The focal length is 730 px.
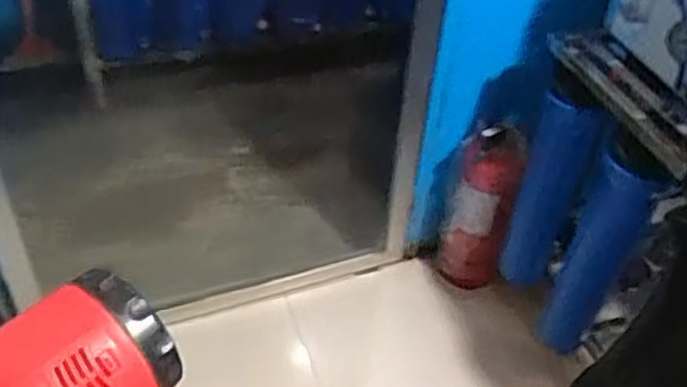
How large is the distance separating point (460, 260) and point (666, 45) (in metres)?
0.75

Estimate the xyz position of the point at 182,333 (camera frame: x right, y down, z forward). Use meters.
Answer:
(-0.364, 0.316, 1.660)

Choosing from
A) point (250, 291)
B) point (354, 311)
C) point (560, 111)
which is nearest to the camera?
point (560, 111)

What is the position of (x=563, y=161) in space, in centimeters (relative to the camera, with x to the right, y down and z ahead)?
(44.8, -6.5, 148.4)

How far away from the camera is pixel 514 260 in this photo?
5.410 feet

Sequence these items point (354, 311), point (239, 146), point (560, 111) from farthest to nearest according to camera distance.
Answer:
point (239, 146), point (354, 311), point (560, 111)

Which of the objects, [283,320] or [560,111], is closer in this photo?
[560,111]

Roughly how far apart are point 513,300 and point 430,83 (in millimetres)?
663

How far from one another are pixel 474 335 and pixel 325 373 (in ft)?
1.33

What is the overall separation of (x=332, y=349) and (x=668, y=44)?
1.12 m

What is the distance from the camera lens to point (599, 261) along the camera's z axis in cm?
145.2

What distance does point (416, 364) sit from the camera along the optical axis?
6.826 feet

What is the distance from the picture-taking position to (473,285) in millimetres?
1867

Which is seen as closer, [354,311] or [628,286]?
[628,286]

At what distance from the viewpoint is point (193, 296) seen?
5.582ft

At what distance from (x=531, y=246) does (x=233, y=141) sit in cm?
101.6

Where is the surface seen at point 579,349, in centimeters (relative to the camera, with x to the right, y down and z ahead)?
(52.8, 34.7, 163.4)

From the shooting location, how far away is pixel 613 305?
1725 millimetres

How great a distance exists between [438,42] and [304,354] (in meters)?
0.88

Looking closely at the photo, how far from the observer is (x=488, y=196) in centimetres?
165.8

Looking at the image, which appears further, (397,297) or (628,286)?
(397,297)

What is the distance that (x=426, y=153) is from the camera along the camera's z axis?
1.71 meters

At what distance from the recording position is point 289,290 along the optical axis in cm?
178.3
